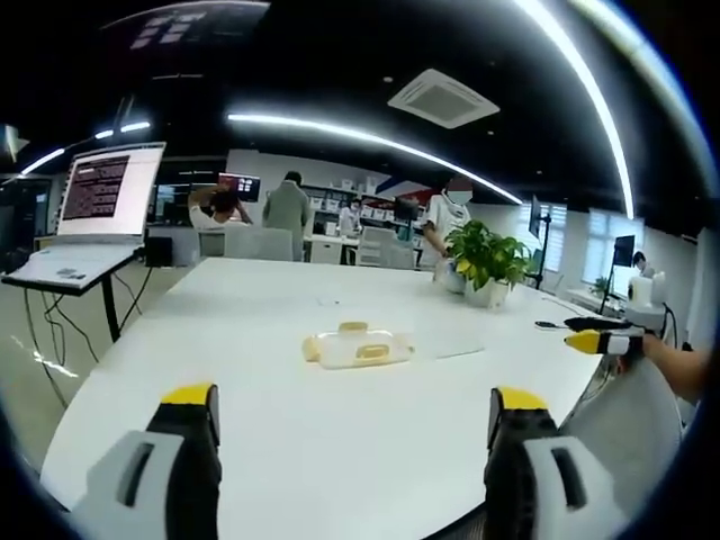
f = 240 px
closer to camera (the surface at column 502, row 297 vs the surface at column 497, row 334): the surface at column 497, row 334
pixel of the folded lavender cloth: not in frame
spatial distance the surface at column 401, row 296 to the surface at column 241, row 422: 703 mm
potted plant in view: Y
